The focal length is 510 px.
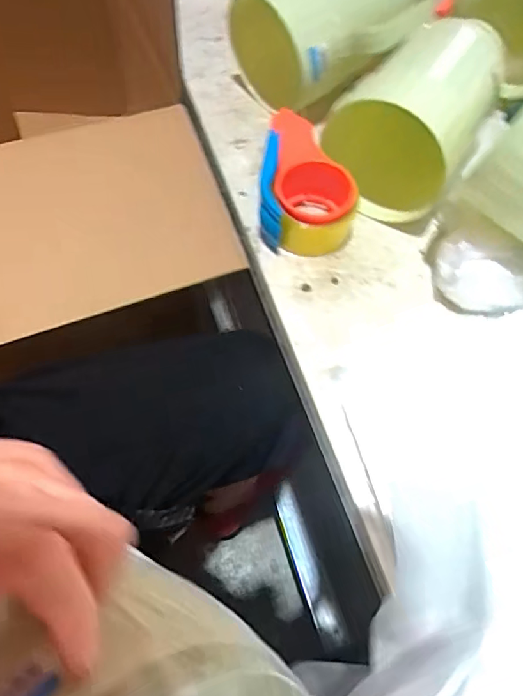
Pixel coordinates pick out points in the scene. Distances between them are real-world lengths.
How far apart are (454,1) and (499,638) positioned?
734 mm

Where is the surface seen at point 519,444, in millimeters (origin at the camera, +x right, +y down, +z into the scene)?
(225, 84, 443)

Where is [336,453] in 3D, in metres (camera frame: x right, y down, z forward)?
(0.064, 0.091, 0.436)

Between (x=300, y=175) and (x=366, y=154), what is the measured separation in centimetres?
6.9

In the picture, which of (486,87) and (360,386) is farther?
(486,87)

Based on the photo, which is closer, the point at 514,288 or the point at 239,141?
the point at 514,288

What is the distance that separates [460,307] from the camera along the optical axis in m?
0.499

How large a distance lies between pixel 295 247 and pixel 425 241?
14.3 centimetres

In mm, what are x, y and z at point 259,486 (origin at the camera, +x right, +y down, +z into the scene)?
(-4, 234, 856)

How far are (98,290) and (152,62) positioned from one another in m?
0.700

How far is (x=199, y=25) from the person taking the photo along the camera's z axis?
0.742 m

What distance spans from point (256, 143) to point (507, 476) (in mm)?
450

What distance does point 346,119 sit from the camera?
48.2cm

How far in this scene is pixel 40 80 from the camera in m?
1.112

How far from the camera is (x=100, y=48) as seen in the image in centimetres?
103.0

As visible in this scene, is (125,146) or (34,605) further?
(125,146)

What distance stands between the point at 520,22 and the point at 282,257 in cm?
44.4

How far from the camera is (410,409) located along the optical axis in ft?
1.531

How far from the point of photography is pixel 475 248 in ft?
1.564

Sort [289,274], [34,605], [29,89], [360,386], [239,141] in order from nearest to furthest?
[34,605], [360,386], [289,274], [239,141], [29,89]

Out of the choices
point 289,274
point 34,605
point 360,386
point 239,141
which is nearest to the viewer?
point 34,605

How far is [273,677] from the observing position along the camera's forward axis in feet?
0.622

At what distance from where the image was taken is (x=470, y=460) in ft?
1.448
